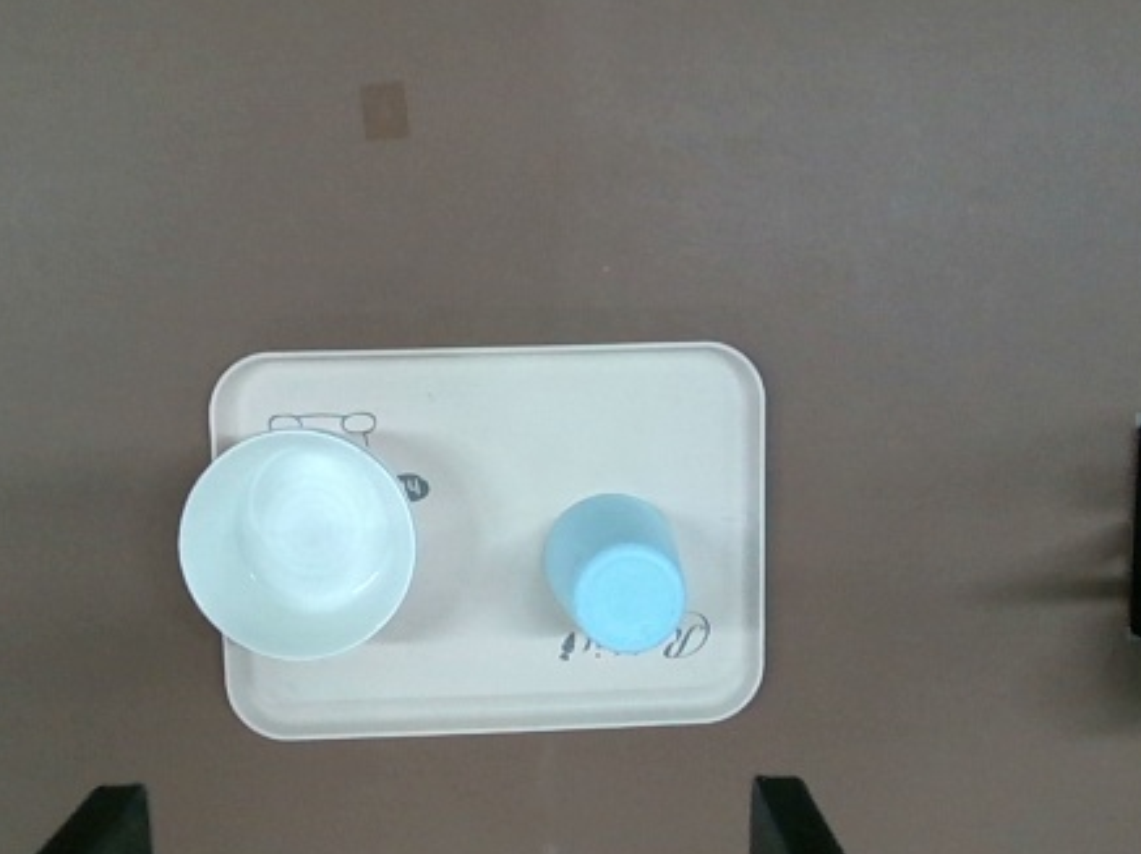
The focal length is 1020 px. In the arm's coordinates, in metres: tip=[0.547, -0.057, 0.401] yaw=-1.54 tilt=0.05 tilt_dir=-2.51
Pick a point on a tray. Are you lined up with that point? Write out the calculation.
Tray: pixel (489, 693)
Where the gripper would land: (481, 434)
Error right in the picture ≈ 0.000 m
Error up in the picture ≈ -0.151 m
Picture right, in the arm's axes = (cos(yaw), sin(yaw)) = (cos(-1.54), sin(-1.54)) = (0.031, -1.000)
Picture up, in the arm's axes = (-sin(yaw), cos(yaw)) = (1.000, 0.031)
Move = error right × picture right + error up × picture up = 0.000 × (0.031, -1.000) + (-0.151) × (1.000, 0.031) = (-0.151, -0.005) m
Target = tip + move = (0.547, -0.057) + (-0.151, -0.005) = (0.396, -0.062) m
Length of the move = √((-0.151)² + (-0.005)²) = 0.151 m
Lined up (within 0.02 m)? 0.151 ≥ 0.02, so no
